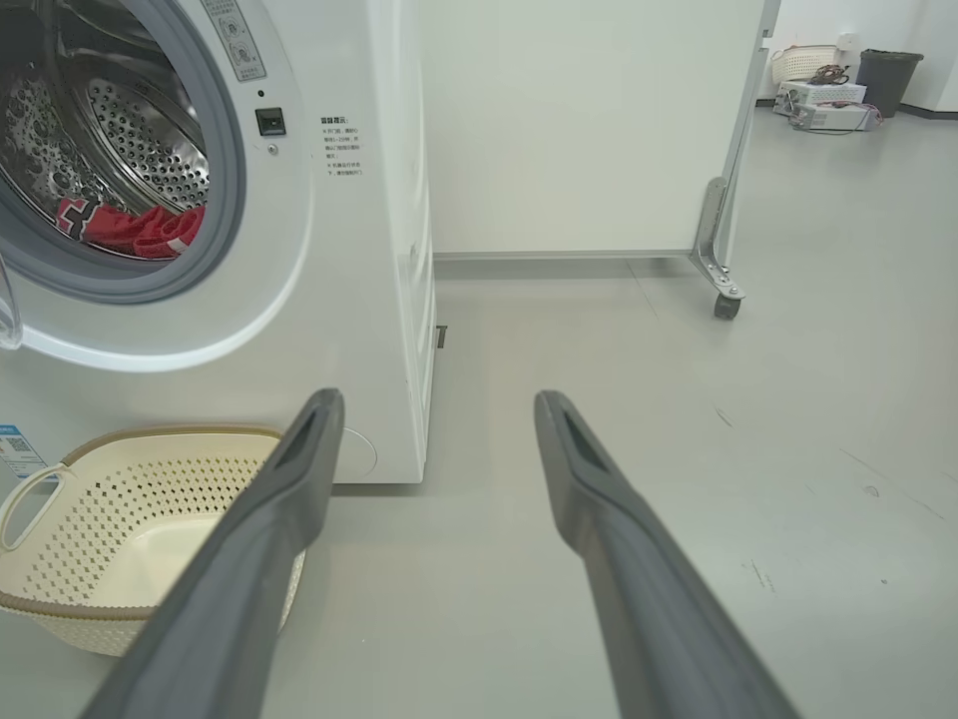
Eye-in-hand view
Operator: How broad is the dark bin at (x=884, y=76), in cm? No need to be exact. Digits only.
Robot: 22
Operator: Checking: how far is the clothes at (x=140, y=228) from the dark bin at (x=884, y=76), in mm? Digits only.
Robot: 2935
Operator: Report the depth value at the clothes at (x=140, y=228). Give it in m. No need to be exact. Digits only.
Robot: 0.53
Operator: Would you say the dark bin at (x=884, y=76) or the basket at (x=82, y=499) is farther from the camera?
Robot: dark bin
